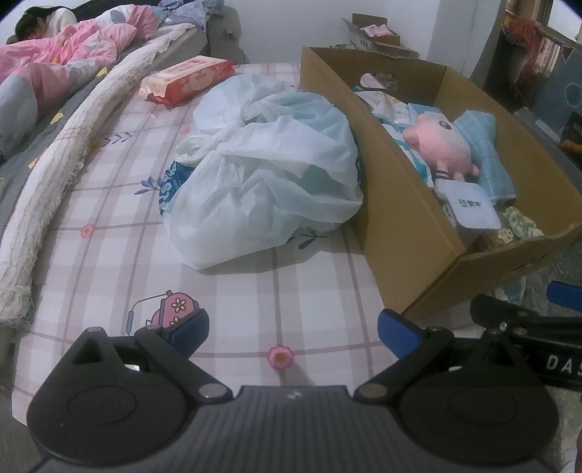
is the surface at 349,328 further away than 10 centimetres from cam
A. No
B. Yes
B

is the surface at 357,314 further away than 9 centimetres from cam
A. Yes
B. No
A

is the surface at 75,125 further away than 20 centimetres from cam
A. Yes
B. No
A

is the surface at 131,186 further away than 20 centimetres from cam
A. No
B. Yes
B

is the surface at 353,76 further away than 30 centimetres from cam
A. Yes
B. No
A

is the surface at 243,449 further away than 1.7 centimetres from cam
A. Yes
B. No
A

